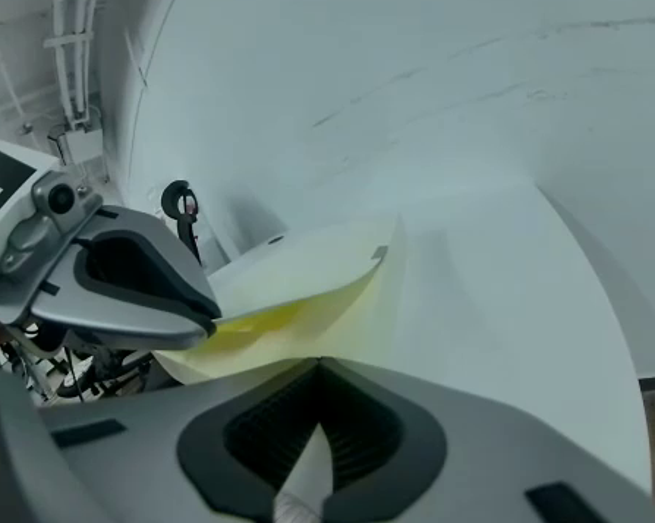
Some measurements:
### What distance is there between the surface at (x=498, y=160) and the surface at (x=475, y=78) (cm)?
18.3

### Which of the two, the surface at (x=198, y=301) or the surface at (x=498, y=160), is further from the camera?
surface at (x=498, y=160)

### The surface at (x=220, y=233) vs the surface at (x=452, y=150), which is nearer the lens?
surface at (x=452, y=150)

